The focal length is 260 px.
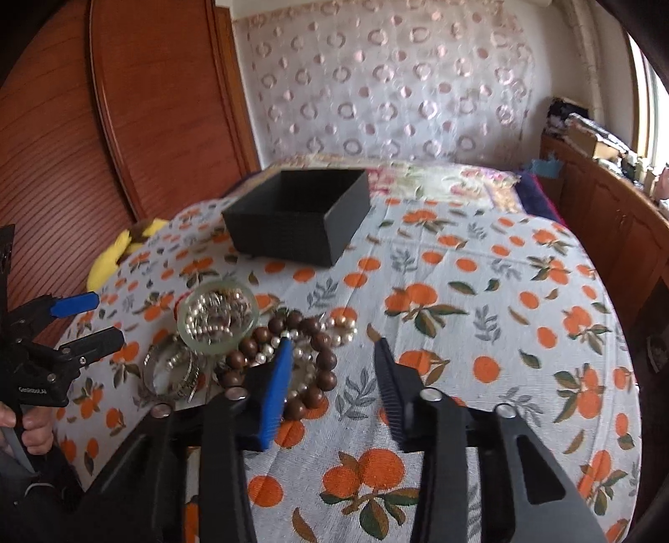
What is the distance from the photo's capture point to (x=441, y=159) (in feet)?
5.849

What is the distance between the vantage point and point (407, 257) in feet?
0.799

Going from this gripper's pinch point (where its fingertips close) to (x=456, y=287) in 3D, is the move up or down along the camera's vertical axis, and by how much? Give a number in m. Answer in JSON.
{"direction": "up", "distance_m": 0.032}

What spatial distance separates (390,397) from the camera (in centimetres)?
8.1

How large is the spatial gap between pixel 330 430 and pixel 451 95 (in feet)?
7.006

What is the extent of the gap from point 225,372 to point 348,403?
3.38 inches

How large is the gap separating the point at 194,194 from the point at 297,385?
1.140m

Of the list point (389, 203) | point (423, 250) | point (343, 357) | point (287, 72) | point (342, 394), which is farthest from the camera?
point (287, 72)

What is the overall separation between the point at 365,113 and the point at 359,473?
7.101 feet

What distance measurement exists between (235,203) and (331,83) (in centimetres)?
199.3

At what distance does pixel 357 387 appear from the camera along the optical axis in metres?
0.155

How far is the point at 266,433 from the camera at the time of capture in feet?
0.206

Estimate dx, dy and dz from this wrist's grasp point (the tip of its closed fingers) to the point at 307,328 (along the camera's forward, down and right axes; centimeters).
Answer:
(4.7, -0.4, -1.9)

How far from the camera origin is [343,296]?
0.713 feet

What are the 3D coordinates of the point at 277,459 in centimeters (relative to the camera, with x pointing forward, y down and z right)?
(12.4, 10.6, -3.3)

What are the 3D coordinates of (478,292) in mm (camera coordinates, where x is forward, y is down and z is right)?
(197, 9, 125)

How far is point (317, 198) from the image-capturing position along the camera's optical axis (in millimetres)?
332

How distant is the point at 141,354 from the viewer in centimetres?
19.3

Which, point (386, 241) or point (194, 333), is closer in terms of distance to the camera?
point (194, 333)

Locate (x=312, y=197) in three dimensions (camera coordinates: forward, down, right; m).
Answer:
(0.335, -0.114, -0.028)

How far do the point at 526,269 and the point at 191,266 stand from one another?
383 millimetres

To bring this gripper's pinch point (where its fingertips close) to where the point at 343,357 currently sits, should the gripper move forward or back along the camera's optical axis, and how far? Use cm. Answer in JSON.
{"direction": "forward", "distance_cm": 4.5}

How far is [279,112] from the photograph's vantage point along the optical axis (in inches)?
73.36

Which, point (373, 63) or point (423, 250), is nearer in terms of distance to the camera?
point (423, 250)

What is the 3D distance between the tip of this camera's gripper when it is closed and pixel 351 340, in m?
0.056

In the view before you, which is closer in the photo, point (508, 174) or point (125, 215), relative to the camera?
point (125, 215)

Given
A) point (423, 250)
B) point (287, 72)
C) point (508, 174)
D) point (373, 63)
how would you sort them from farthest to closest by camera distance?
point (287, 72), point (373, 63), point (508, 174), point (423, 250)
